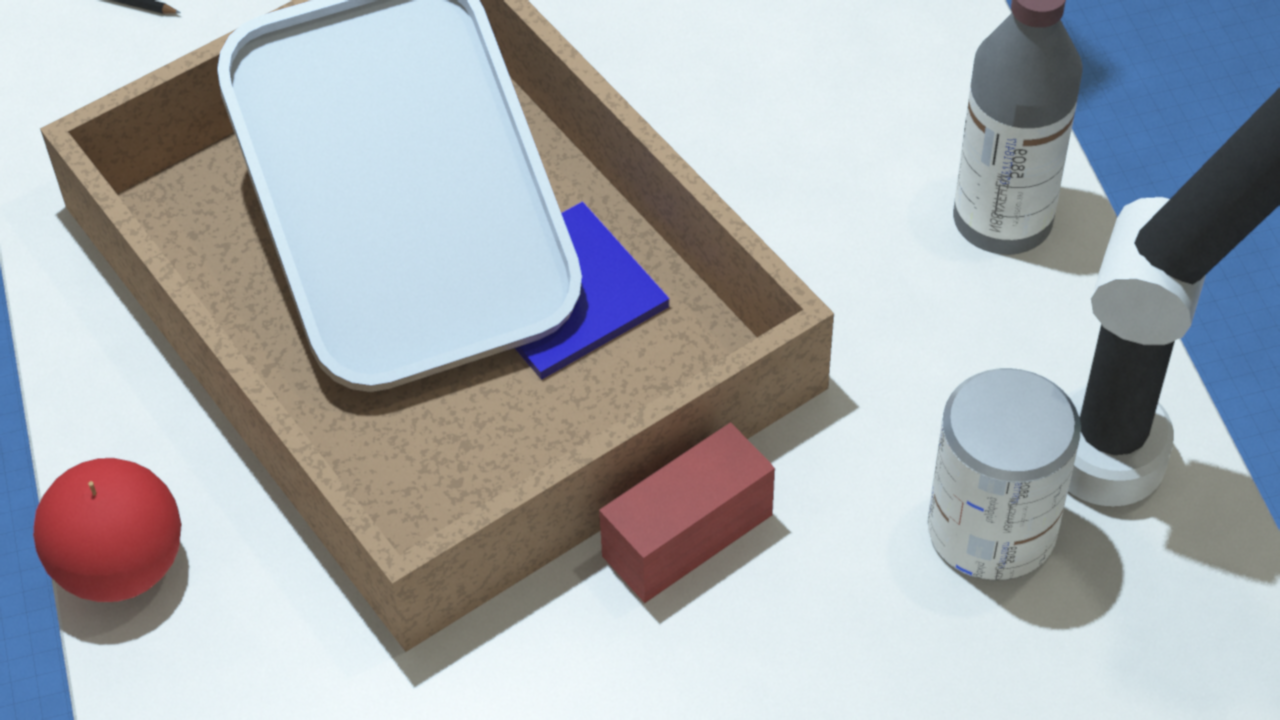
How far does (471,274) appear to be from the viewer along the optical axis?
1455 millimetres

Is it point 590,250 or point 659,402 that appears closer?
point 659,402

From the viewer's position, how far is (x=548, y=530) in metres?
1.349

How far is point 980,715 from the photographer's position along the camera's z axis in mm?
1314

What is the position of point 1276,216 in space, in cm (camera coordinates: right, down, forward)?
(64.3, -14.5, 244.2)

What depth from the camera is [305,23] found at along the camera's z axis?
1.481 m

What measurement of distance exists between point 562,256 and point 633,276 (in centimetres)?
4.8

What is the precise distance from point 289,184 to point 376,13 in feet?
0.404

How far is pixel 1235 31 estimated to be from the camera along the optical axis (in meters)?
2.592

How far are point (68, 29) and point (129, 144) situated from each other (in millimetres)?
156

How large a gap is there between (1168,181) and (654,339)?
1.152 metres

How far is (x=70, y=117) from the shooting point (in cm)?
148.0

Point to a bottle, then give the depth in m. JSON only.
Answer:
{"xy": [1017, 130], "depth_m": 1.407}

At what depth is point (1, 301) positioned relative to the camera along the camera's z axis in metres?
2.406

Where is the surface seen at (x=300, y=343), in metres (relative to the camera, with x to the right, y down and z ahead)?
(-0.206, -0.010, 1.466)

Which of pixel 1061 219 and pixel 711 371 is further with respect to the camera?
pixel 1061 219

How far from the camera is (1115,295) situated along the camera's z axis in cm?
124.7

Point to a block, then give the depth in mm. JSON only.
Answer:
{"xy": [687, 512], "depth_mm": 1335}

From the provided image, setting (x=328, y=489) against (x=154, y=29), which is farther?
(x=154, y=29)
